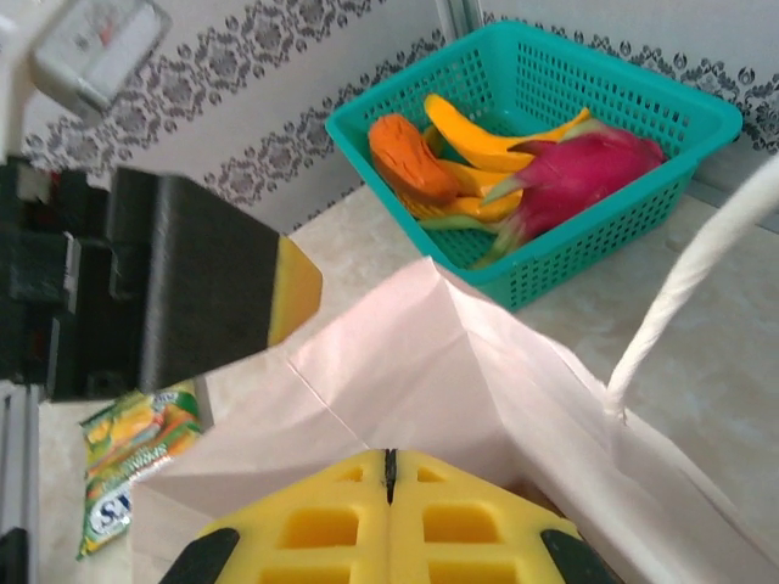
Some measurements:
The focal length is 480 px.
Q: What is the depth value of the teal basket at x=520, y=79?
1: 28 centimetres
2: 59 centimetres
A: 2
Q: Tell me the width of the teal basket at x=520, y=79 in the real world.
1: 116 centimetres
2: 55 centimetres
3: 244 centimetres
4: 26 centimetres
A: 4
